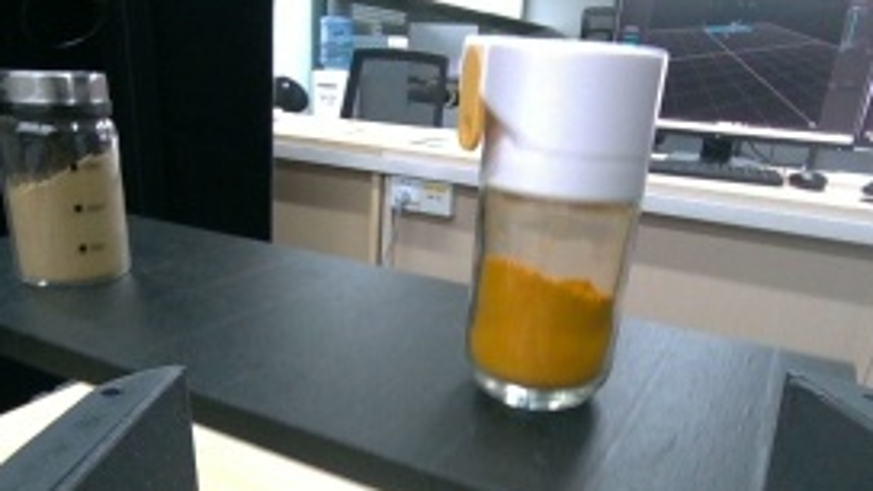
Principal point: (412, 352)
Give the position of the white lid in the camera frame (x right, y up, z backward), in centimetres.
(5.6, 8.2, -24.9)

